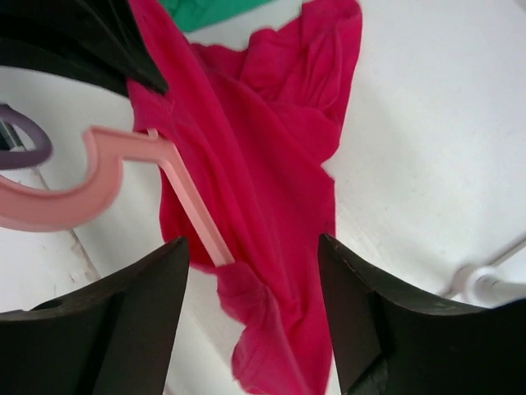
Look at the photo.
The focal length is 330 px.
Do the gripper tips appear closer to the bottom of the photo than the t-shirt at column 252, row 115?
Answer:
yes
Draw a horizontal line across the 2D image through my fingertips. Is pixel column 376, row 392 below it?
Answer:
yes
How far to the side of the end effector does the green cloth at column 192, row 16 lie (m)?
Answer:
left by 0.096 meters
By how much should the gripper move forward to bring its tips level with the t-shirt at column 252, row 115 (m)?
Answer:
0.267 meters
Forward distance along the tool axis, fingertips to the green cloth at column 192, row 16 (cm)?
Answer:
41.8 centimeters
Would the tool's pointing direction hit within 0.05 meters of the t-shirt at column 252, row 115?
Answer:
no
